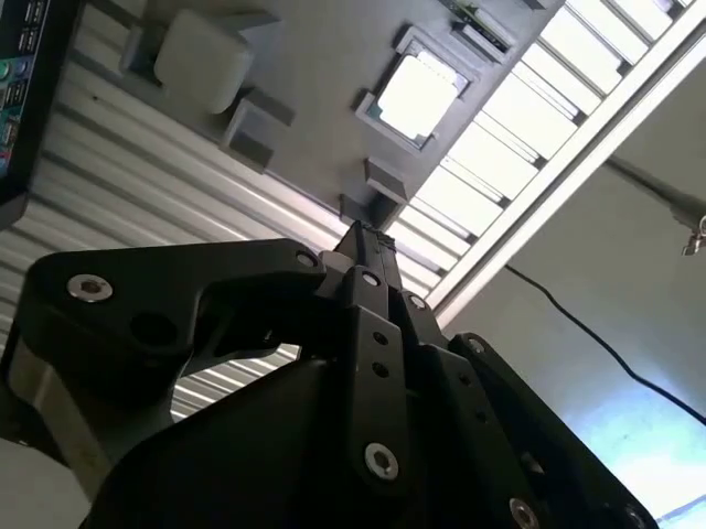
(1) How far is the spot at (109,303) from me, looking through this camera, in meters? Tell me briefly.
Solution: The camera sees the spot at (109,303) at a depth of 0.068 meters.
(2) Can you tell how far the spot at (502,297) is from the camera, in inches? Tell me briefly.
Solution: Looking through the camera, the spot at (502,297) is about 55.7 inches away.
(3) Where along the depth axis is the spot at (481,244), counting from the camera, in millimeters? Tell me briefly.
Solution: The depth of the spot at (481,244) is 369 millimeters.
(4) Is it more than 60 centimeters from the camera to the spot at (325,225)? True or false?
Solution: false
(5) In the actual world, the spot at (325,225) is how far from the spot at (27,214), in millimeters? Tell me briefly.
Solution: From the spot at (325,225) to the spot at (27,214) it is 240 millimeters.
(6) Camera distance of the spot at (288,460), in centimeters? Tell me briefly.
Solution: The spot at (288,460) is at a depth of 6.4 centimeters.
